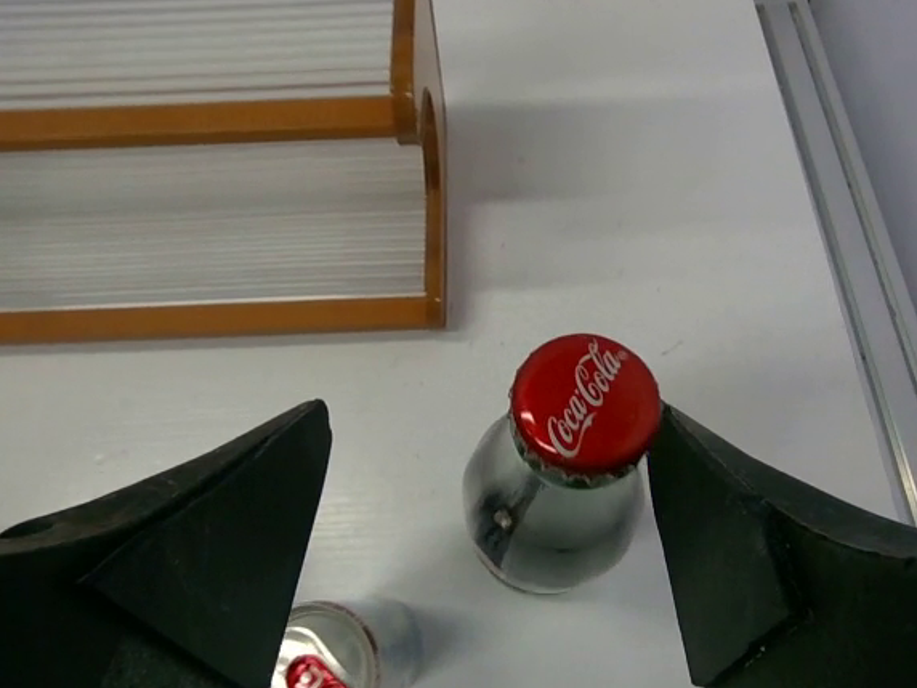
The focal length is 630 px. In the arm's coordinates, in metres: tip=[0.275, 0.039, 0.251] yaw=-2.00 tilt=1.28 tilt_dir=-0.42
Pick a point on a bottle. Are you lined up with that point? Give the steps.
Bottle: pixel (592, 438)
Going straight down, the gripper lands at: (511, 534)
Gap right in the picture ≈ 0.021 m
Gap up in the picture ≈ -0.015 m (measured in the arm's xy plane; from this camera angle, the point appears above the landing spot)
Picture right, in the arm's axes = (cos(yaw), sin(yaw)) = (cos(-2.00), sin(-2.00)) = (-0.416, -0.909)
Picture up, in the arm's axes = (-sin(yaw), cos(yaw)) = (0.909, -0.416)
Move = gap right × picture right + gap up × picture up = 0.021 × (-0.416, -0.909) + (-0.015) × (0.909, -0.416) = (-0.022, -0.013) m
Target = tip + move = (0.275, 0.039) + (-0.022, -0.013) = (0.253, 0.026) m
Distance to move = √((-0.022)² + (-0.013)²) = 0.026 m
Lined up (within 0.02 m)? 0.026 ≥ 0.02, so no
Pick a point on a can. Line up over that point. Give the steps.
Can: pixel (350, 656)
Going straight down, the gripper lands at: (511, 534)
Gap right in the picture ≈ -0.056 m
Gap up in the picture ≈ -0.058 m
Picture right, in the arm's axes = (cos(yaw), sin(yaw)) = (cos(-2.00), sin(-2.00)) = (-0.416, -0.909)
Picture up, in the arm's axes = (-sin(yaw), cos(yaw)) = (0.909, -0.416)
Move = gap right × picture right + gap up × picture up = -0.056 × (-0.416, -0.909) + (-0.058) × (0.909, -0.416) = (-0.029, 0.075) m
Target = tip + move = (0.275, 0.039) + (-0.029, 0.075) = (0.246, 0.114) m
Distance to move = √((-0.029)² + 0.075²) = 0.080 m
Lined up to begin with (within 0.02 m)? 0.080 ≥ 0.02, so no
